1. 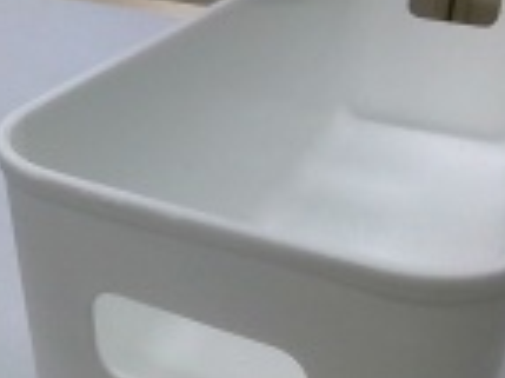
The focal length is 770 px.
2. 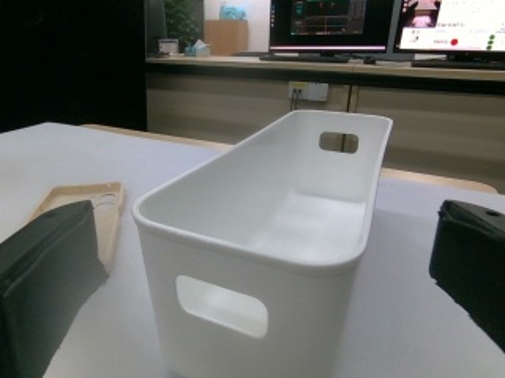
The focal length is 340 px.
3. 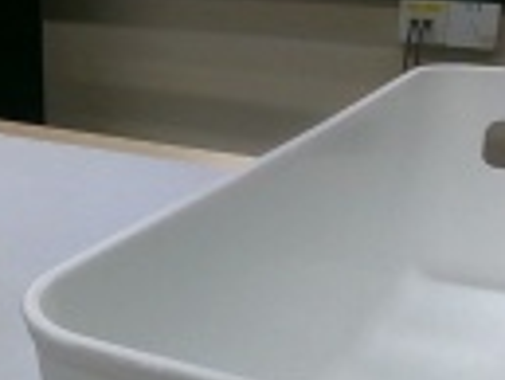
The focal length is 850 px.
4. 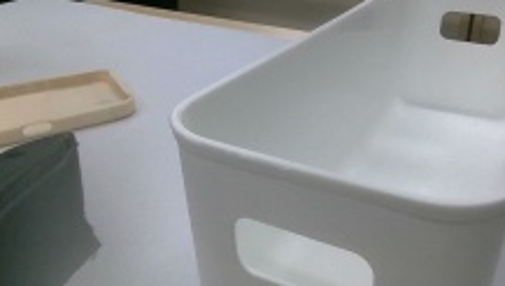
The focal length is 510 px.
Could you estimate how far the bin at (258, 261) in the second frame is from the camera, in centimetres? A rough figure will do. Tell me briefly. 12 cm.
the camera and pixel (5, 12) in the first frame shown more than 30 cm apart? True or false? true
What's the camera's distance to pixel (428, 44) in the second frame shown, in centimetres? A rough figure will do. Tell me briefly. That's 159 cm.
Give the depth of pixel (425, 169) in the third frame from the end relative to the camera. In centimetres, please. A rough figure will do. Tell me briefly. It's roughly 150 cm from the lens.
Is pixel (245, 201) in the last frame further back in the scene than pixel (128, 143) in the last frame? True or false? false
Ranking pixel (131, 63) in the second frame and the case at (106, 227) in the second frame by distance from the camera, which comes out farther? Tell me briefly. Pixel (131, 63) in the second frame is deeper.
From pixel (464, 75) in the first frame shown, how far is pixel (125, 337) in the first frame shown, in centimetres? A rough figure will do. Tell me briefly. They're about 21 cm apart.
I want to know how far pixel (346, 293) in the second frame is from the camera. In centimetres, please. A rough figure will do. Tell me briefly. Roughly 13 cm from the viewpoint.
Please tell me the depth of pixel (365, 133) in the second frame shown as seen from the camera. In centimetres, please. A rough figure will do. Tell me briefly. 35 cm or so.
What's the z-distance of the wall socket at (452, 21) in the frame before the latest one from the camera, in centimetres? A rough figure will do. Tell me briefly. It's 153 cm away.
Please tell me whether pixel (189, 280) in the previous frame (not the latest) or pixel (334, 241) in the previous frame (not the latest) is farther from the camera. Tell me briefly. Pixel (334, 241) in the previous frame (not the latest) is further away.
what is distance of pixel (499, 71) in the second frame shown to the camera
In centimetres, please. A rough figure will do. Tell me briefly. That's 121 cm.
